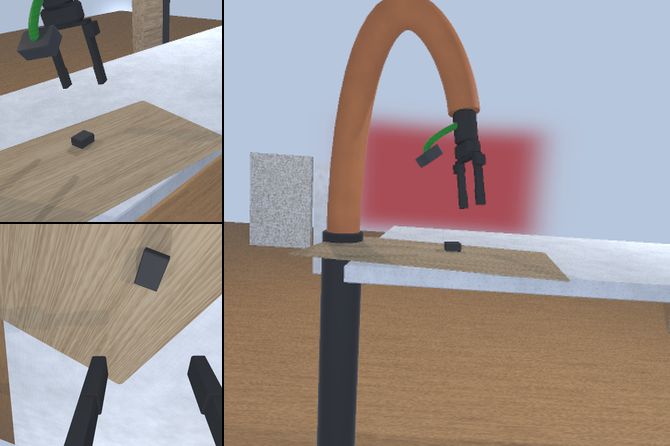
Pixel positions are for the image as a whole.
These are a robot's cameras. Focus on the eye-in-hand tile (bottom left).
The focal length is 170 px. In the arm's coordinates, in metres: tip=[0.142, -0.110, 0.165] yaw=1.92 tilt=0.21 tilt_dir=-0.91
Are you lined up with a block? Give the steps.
Block: at (152, 269)
Going straight down, the gripper lands at: (158, 308)
Error right in the image ≈ -0.008 m
Error up in the image ≈ 0.050 m
Image right, in the arm's axes = (cos(yaw), sin(yaw)) = (cos(1.92), sin(1.92)) = (-0.342, 0.940)
Image up, in the arm's axes = (-sin(yaw), cos(yaw)) = (-0.940, -0.342)
Move = error right × image right + error up × image up = -0.008 × (-0.342, 0.940) + 0.050 × (-0.940, -0.342) = (-0.044, -0.025) m
Goal = tip + move = (0.142, -0.110) + (-0.044, -0.025) = (0.098, -0.135) m
Length of the move = √((-0.044)² + (-0.025)²) = 0.051 m
Lined up (within 0.02 m)? 0.051 ≥ 0.02, so no
